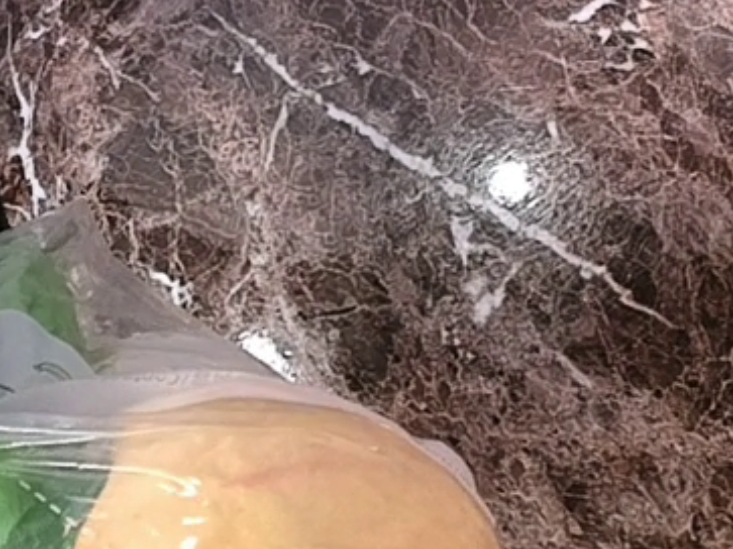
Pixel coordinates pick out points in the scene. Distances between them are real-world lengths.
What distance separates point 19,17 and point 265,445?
1.601ft

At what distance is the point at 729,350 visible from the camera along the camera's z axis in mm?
218

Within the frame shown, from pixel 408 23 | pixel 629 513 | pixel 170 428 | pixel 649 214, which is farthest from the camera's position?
pixel 408 23

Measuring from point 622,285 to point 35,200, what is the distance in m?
0.324

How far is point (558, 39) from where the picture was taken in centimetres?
27.1

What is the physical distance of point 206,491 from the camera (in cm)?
7.7

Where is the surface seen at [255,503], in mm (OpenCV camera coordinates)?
(-13, 27, 77)

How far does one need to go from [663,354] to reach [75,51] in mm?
380

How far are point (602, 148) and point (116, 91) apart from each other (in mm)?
270

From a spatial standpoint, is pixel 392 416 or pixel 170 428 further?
pixel 392 416

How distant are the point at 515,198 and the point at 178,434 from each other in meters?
0.203

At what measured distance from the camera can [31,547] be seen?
0.075 meters

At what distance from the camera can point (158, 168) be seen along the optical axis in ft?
1.125

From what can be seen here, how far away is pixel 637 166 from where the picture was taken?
0.246 meters

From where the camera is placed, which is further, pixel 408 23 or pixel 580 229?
pixel 408 23

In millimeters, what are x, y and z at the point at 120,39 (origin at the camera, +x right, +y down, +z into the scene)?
(-147, -144, 385)

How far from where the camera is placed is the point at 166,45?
366 mm

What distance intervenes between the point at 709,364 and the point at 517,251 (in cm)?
8.3

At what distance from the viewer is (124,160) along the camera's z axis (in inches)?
13.98

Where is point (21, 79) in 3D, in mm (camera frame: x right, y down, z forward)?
(-234, -137, 422)

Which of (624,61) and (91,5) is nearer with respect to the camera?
(624,61)

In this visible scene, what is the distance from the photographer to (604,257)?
0.244 metres

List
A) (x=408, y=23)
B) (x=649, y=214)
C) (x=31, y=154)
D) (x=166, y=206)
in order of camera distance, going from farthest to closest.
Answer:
(x=31, y=154), (x=166, y=206), (x=408, y=23), (x=649, y=214)
